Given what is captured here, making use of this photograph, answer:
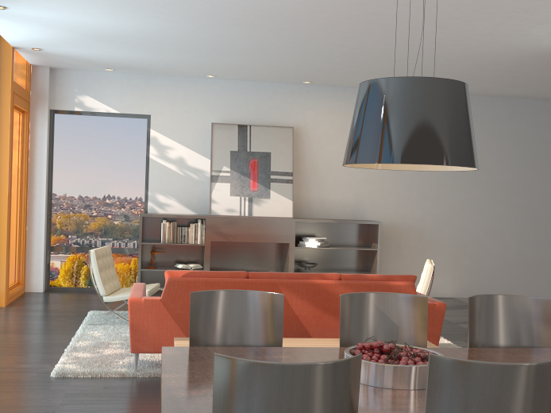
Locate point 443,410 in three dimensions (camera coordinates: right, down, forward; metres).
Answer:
(0.54, 0.66, 2.26)

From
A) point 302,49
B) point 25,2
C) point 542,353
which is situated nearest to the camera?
point 542,353

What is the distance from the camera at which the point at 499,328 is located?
12.7 feet

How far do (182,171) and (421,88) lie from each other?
25.4 ft

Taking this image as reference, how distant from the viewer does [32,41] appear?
26.8 feet

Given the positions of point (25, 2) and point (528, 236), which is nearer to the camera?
point (25, 2)

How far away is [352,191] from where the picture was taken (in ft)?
35.0

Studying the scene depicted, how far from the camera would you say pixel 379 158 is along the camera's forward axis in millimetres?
2759

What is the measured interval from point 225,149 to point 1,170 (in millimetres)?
3104

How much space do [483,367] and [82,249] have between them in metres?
8.61

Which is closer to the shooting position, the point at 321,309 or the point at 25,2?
the point at 321,309

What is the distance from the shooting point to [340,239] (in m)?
10.5

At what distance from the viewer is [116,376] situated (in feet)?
18.0

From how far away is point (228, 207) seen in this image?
10.0m

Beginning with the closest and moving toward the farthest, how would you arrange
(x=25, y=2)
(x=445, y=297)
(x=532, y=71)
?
(x=25, y=2)
(x=532, y=71)
(x=445, y=297)

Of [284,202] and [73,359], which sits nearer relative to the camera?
[73,359]

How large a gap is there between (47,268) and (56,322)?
8.25 ft

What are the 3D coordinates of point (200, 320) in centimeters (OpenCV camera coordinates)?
(-38, 57, 354)

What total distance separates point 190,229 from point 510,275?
16.9ft

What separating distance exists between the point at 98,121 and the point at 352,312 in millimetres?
7294

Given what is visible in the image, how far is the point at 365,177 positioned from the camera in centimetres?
1069

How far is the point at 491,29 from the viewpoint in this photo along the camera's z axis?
6.82 metres

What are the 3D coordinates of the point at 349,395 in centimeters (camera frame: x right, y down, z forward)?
(23, 59, 220)
